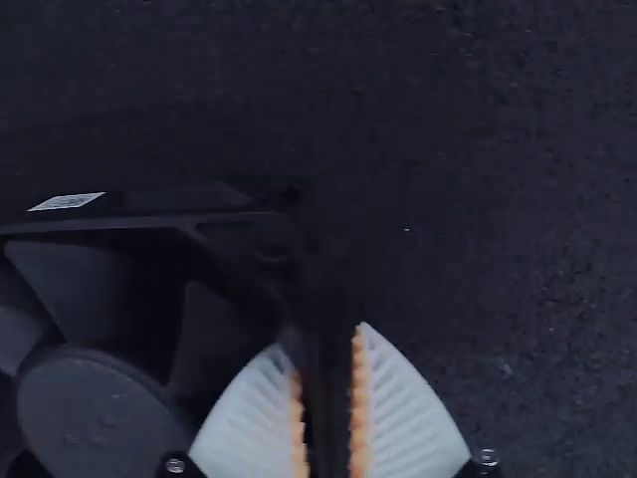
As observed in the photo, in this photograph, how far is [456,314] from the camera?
4.29 inches

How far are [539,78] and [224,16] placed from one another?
0.203 feet

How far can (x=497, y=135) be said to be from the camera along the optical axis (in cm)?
9.8

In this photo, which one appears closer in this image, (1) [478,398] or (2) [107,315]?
(2) [107,315]

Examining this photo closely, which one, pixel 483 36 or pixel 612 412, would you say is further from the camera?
pixel 612 412

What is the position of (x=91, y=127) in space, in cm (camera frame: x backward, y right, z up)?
(-10.5, -5.0, 2.6)

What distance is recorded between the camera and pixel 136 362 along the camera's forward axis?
9.1cm

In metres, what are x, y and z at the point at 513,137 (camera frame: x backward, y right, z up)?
(-0.097, 0.036, 0.022)

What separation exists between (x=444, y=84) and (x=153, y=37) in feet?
0.190

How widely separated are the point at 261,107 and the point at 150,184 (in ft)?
0.093

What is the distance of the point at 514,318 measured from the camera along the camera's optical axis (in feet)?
0.354

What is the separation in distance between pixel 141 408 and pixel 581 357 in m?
0.093

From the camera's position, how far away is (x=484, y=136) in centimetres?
9.8

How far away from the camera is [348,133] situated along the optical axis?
0.100 meters

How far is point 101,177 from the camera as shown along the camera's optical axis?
0.108m

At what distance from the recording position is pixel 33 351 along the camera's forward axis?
9.3 centimetres

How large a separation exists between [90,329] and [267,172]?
0.045 m

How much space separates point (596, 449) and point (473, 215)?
0.240ft

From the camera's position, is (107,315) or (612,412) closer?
(107,315)

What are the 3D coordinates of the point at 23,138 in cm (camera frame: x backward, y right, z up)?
(-10.7, -7.1, 2.6)

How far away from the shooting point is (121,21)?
0.097 metres
